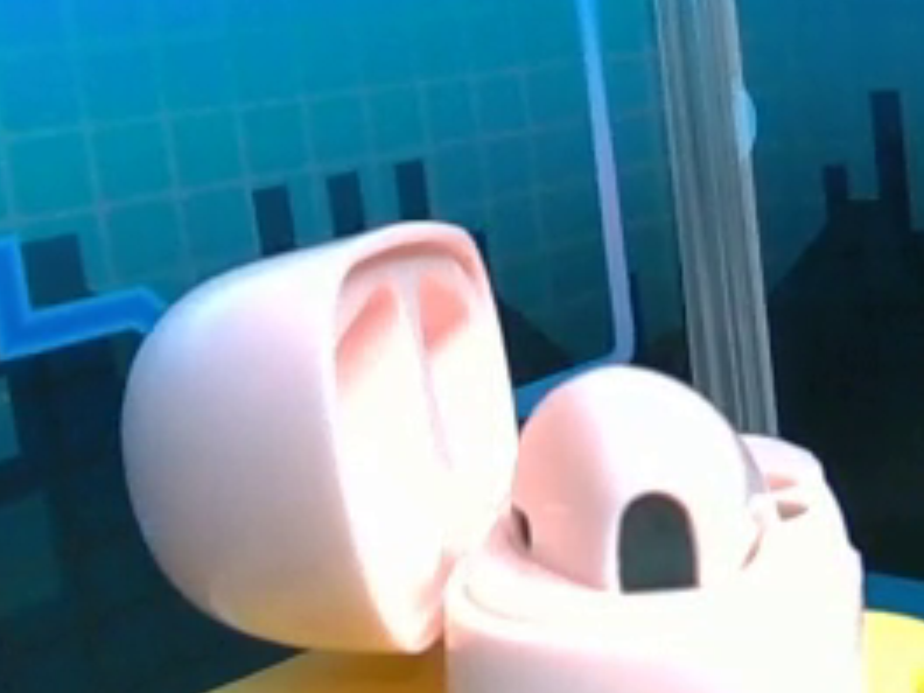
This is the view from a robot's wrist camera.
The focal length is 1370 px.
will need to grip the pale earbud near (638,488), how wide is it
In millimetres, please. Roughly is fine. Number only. 12
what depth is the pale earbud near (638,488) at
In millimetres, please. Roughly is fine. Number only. 63
